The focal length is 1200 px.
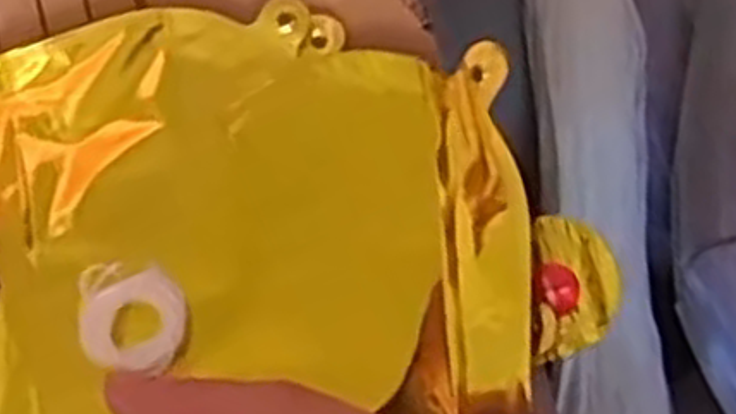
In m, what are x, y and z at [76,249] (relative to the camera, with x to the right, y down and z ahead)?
(-0.087, 0.013, 0.366)

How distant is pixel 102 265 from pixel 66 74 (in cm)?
6.2

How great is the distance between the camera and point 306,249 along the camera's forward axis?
0.360 m

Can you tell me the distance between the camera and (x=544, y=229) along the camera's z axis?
34.8 centimetres

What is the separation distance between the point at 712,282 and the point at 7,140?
268 mm

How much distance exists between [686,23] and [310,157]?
243mm

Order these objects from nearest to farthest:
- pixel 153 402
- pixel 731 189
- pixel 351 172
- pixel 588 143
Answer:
pixel 153 402 < pixel 351 172 < pixel 731 189 < pixel 588 143

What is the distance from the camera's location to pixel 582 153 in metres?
0.542

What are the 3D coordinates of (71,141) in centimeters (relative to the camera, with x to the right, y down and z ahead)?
(-9.0, -2.0, 37.3)

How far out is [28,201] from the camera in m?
0.373

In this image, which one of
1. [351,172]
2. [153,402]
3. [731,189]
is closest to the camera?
[153,402]

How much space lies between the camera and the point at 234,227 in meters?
0.361

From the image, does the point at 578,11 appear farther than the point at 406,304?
Yes

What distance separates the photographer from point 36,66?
0.378 metres

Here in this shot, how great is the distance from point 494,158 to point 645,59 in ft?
0.724

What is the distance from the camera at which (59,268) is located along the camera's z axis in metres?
0.366

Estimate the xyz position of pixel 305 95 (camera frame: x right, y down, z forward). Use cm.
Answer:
(-1.9, -3.4, 37.0)

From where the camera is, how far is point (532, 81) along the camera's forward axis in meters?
0.553

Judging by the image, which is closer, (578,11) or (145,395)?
(145,395)

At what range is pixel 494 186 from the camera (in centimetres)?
34.8

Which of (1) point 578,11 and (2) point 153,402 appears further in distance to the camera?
(1) point 578,11

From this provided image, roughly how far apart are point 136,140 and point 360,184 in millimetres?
70

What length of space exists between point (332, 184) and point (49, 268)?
89 mm
